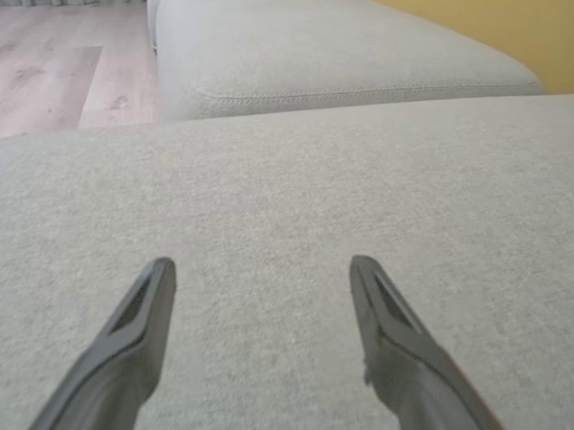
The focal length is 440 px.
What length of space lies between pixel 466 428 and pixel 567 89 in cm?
78.3

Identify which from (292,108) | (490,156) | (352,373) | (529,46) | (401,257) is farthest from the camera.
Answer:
(529,46)

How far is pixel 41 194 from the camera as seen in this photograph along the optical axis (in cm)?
24.3

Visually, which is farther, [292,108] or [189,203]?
[292,108]

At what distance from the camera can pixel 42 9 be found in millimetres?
2924

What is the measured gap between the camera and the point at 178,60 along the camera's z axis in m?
0.69

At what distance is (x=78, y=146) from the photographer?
312 millimetres

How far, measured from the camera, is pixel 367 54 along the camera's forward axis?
25.17 inches

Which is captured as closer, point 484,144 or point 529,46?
point 484,144

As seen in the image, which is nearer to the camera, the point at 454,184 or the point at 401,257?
the point at 401,257

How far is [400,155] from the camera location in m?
0.30

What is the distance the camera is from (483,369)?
160mm

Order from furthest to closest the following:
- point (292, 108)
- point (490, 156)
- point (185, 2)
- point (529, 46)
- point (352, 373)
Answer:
point (185, 2) > point (529, 46) > point (292, 108) > point (490, 156) > point (352, 373)

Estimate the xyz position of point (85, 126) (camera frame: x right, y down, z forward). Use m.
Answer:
(-0.598, -0.265, 1.285)

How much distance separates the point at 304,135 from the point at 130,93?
1.38 meters

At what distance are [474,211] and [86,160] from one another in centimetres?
23.9

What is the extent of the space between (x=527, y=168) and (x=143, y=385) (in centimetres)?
27.9

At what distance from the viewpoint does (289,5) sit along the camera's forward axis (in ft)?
2.94

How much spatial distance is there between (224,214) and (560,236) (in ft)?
0.56

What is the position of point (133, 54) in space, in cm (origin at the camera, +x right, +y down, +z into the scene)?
(-69.1, -72.2, 197.1)

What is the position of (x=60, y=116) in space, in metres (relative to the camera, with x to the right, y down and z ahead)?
(-0.705, -0.309, 1.340)

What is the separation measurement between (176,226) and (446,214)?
140 millimetres

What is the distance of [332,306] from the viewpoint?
180 millimetres
